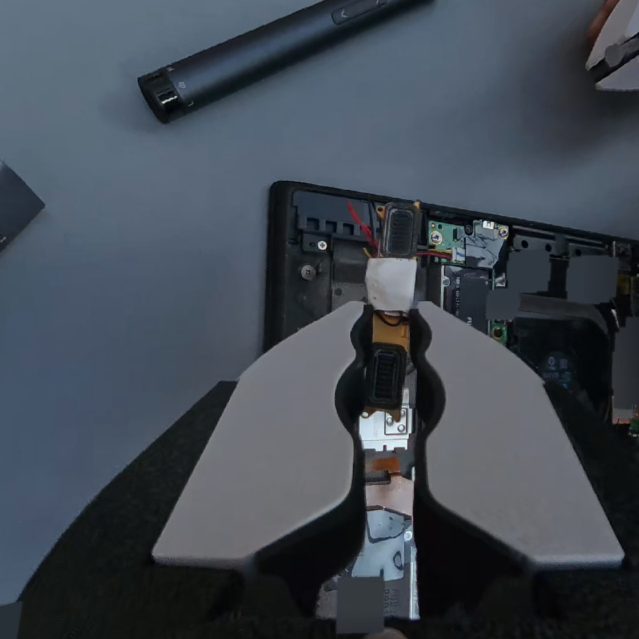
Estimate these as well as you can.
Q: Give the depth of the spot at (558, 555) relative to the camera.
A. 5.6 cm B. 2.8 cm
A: A
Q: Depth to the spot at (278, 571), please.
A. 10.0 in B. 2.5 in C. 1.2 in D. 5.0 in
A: B
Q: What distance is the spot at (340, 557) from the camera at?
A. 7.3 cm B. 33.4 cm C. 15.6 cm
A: A
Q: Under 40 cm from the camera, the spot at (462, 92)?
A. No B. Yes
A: B
